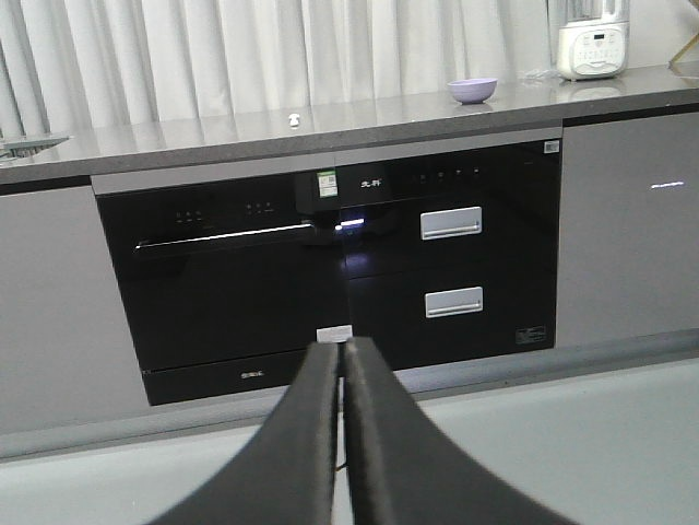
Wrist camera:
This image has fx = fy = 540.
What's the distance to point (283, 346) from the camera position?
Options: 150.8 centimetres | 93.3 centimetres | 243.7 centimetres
150.8 centimetres
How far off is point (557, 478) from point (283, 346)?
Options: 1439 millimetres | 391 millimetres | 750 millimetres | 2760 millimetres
750 millimetres
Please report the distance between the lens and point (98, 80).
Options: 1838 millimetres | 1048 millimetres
1838 millimetres
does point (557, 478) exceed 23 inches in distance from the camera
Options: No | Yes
Yes
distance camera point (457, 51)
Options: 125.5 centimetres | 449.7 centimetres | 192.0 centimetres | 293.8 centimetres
192.0 centimetres
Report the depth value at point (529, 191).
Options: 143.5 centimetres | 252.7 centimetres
143.5 centimetres
